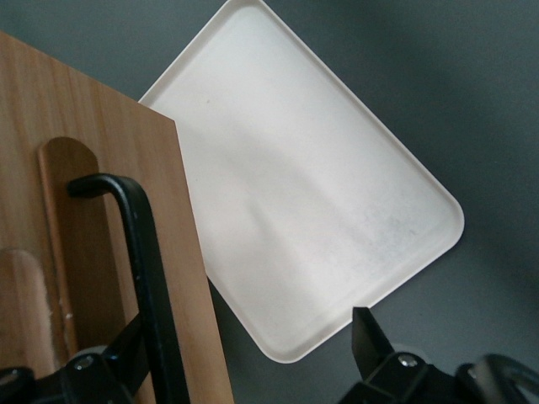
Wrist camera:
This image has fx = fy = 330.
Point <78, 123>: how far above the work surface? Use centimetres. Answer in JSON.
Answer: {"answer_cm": 24.2}
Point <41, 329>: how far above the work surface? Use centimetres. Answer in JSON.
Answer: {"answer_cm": 27.9}
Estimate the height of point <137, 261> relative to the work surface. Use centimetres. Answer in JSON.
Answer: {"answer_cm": 26.7}
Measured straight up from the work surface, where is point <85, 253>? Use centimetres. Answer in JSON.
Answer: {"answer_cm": 25.8}
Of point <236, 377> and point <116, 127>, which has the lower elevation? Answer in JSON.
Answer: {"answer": "point <236, 377>"}
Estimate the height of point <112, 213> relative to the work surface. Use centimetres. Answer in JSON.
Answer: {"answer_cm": 23.6}
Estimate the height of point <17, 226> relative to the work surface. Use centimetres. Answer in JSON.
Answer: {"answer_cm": 28.0}
